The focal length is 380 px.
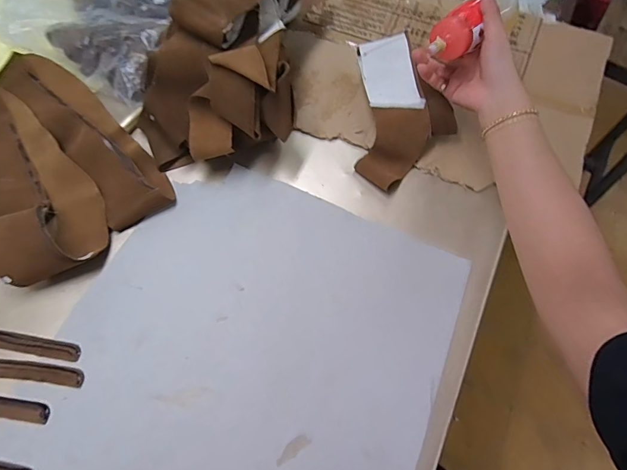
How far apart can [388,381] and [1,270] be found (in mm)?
433

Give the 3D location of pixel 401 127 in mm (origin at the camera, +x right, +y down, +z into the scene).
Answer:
(118, -144, 501)

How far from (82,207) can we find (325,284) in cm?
32.0

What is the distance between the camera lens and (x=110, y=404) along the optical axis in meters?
0.408

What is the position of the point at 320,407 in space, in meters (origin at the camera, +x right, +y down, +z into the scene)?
(0.008, 0.177, 0.412)

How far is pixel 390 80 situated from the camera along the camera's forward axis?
52.7 cm

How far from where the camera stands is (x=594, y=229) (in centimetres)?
35.4

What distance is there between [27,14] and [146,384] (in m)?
0.589

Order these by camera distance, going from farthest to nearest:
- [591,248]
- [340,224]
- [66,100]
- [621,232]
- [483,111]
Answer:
1. [621,232]
2. [66,100]
3. [340,224]
4. [483,111]
5. [591,248]

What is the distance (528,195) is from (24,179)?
1.981ft

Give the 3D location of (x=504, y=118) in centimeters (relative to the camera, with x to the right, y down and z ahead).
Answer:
(20.6, -12.6, 40.1)

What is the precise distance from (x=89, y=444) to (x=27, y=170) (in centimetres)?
34.6

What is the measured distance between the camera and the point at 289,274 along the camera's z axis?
1.524ft

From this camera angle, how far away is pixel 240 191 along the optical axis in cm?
51.3

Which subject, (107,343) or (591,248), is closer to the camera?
(591,248)

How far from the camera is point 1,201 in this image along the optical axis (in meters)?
0.473

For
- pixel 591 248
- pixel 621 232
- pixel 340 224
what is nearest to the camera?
pixel 591 248

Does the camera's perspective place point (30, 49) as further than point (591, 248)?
Yes

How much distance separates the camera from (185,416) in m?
0.403

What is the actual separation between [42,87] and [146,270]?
0.345 meters

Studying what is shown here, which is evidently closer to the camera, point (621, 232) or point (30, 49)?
point (30, 49)

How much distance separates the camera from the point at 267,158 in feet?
1.769

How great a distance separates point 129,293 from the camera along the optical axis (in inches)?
17.89
